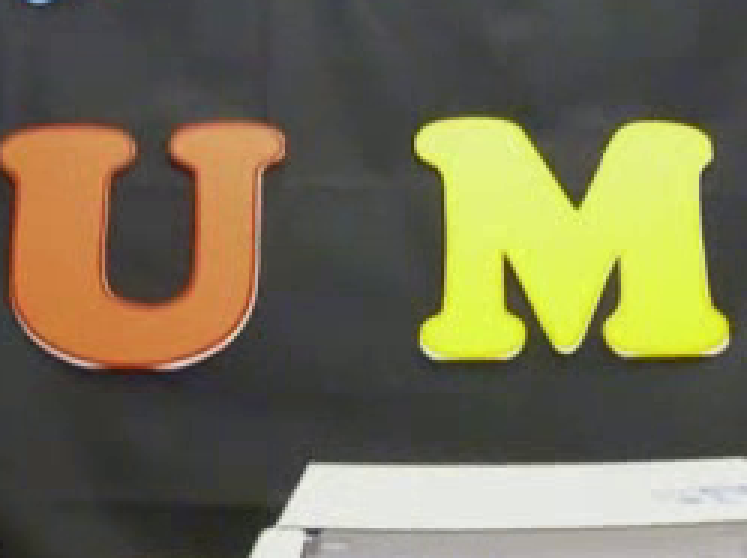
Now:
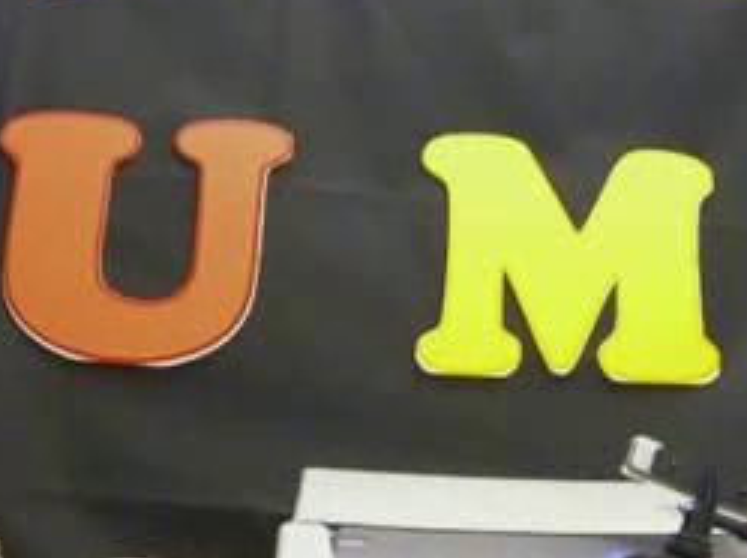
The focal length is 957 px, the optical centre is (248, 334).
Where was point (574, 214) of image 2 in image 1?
[572, 192]
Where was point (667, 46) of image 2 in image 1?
[657, 15]
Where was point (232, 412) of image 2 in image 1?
[244, 410]
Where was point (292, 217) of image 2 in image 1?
[288, 214]
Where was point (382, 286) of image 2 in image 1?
[382, 276]
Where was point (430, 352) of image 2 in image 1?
[435, 339]
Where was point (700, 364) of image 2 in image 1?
[709, 335]
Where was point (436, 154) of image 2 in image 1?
[428, 141]
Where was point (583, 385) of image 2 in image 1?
[591, 362]
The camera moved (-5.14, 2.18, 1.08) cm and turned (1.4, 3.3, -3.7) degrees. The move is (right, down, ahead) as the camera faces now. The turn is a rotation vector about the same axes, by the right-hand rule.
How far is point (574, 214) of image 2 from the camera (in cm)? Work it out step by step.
In image 1: (572, 192)
Lens distortion: too large to triangulate
Estimated depth ≈ 99.0 cm
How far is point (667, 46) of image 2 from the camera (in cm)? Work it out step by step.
In image 1: (657, 15)
Lens distortion: too large to triangulate
Estimated depth ≈ 99.8 cm
